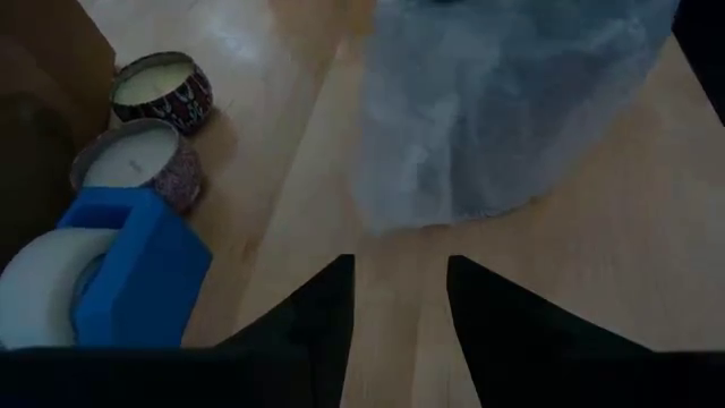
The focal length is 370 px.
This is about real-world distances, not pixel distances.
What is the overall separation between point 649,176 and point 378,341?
0.171 metres

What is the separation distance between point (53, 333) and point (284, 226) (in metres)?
0.106

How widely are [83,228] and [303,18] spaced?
0.266 metres

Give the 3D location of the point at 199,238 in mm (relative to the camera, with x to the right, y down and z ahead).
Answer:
(-84, 16, 185)

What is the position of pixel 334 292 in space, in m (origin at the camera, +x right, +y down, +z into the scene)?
(-0.006, 0.018, 0.078)

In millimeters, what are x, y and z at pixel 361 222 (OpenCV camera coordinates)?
(-2, 9, 200)

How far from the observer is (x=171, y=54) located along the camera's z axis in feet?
0.826

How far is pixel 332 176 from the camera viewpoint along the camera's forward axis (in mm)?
221

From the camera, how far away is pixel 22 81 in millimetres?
199

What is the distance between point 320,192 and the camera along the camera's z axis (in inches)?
8.47

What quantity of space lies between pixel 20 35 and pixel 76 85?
4.3 cm

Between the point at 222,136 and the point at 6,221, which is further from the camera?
the point at 222,136

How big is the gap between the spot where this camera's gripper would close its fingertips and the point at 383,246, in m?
0.080

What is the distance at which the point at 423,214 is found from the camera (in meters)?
0.183

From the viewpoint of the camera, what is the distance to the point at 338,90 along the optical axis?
268 mm

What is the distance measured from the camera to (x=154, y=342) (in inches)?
5.94

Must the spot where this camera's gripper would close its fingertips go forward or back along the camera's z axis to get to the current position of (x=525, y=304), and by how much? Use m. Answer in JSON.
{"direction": "back", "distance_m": 0.037}

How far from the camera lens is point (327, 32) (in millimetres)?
316

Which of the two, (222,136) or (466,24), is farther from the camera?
(222,136)

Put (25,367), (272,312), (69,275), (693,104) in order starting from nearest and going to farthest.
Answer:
(25,367)
(272,312)
(69,275)
(693,104)

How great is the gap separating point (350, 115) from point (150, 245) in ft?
0.494

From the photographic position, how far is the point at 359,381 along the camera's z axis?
153 millimetres

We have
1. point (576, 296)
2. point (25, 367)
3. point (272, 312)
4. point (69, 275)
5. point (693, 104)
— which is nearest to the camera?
point (25, 367)

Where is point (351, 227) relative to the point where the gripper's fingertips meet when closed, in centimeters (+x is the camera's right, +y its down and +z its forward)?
(-1.7, -0.8, 8.9)

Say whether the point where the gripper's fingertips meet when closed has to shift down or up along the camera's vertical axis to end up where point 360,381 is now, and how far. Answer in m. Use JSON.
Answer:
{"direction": "down", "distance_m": 0.054}

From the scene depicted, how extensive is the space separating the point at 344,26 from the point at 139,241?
0.253 meters

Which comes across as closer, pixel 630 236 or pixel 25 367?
pixel 25 367
